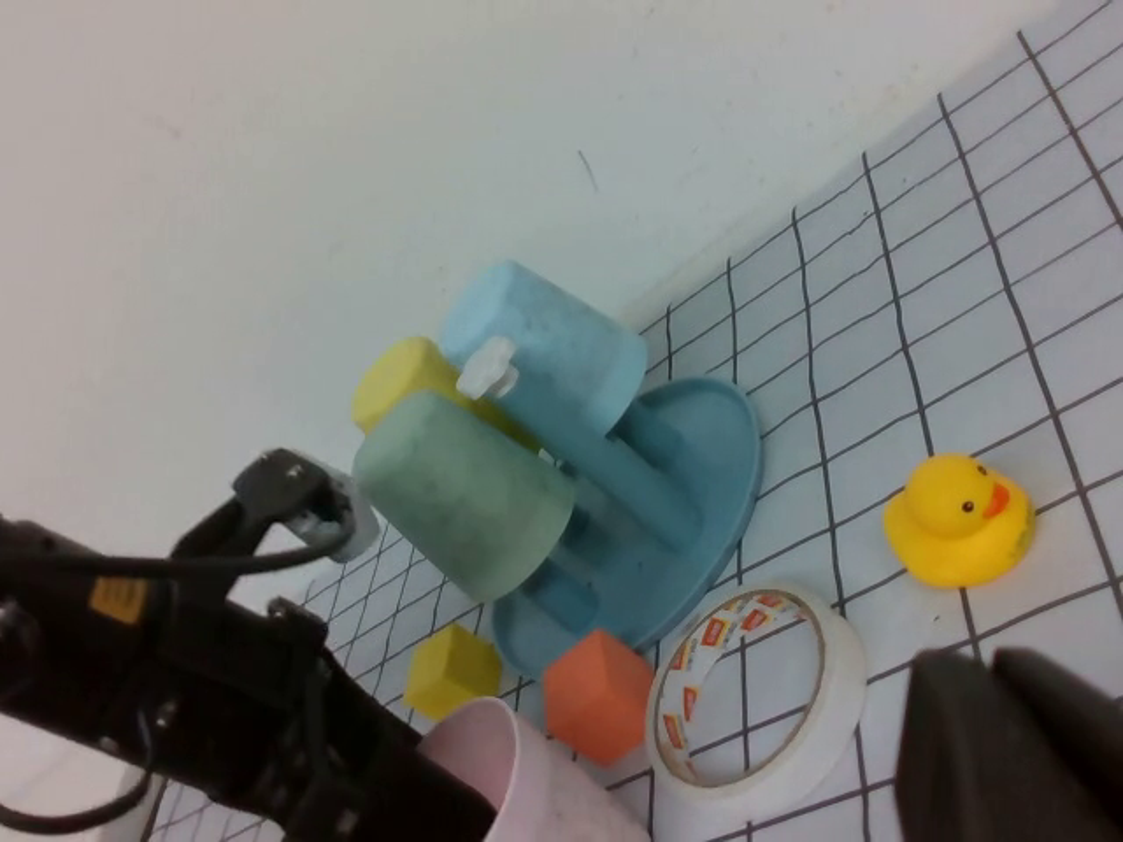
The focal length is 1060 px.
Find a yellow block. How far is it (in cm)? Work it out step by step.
Pixel: (453, 670)
Endpoints: (406, 689), (494, 650)
Apparent size = sqrt((494 - 406)^2 + (689 - 650)^2) = 96 px
Real size ≈ 5.1 cm
Distance = focal length * real size / apparent size = 1060 * 5.1 / 96 = 56.3 cm
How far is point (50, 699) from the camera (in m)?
0.32
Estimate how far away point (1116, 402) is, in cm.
38.8
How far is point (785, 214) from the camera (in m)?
0.64
